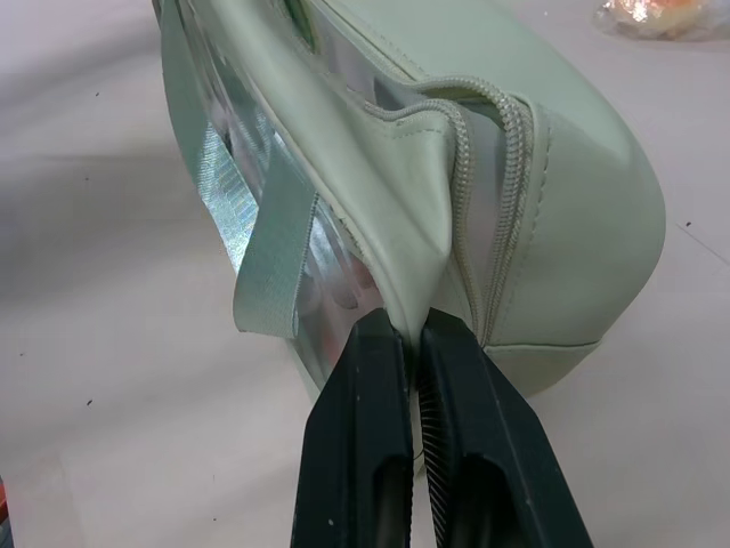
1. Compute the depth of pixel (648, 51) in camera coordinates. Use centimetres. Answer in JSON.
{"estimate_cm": 37.3}
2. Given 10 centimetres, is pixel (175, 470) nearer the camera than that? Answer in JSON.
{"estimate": false}
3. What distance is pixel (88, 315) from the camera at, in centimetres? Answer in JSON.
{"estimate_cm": 25.2}
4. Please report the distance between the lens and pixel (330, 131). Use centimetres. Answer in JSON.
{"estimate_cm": 9.1}
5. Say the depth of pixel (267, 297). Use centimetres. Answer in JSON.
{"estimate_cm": 14.8}
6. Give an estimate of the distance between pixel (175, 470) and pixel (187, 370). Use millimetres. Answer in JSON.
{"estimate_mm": 49}
